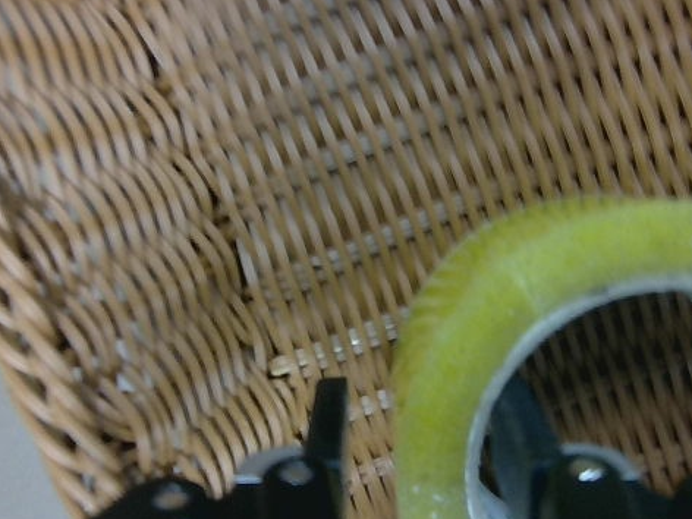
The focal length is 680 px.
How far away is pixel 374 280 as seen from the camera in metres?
0.21

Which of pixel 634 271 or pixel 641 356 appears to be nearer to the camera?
pixel 634 271

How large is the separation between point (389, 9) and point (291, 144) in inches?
1.98

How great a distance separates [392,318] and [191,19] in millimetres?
110

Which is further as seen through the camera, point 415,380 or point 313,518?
point 415,380

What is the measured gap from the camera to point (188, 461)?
18.3 cm

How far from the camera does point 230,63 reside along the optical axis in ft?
0.68

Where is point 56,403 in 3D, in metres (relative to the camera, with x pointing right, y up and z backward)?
(-0.065, -0.032, -0.154)

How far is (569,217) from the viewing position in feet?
0.47

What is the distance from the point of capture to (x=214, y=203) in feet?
0.69

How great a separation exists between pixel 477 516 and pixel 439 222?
91mm

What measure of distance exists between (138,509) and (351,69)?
143 millimetres

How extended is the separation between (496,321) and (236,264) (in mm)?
95

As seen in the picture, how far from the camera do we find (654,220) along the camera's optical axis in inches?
5.42

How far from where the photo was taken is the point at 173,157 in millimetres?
203

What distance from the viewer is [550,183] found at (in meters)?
0.20

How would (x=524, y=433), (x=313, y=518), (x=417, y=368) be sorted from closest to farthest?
(x=313, y=518), (x=524, y=433), (x=417, y=368)

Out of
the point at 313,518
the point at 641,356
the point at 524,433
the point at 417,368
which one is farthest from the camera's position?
the point at 641,356

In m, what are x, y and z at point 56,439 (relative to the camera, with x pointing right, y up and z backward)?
(-0.065, -0.040, -0.155)

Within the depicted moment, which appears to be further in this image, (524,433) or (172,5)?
(172,5)

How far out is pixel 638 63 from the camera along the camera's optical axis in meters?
0.20

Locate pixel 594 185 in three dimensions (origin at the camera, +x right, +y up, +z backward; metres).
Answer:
(0.076, 0.023, -0.204)

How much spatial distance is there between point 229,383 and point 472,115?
10.8 cm
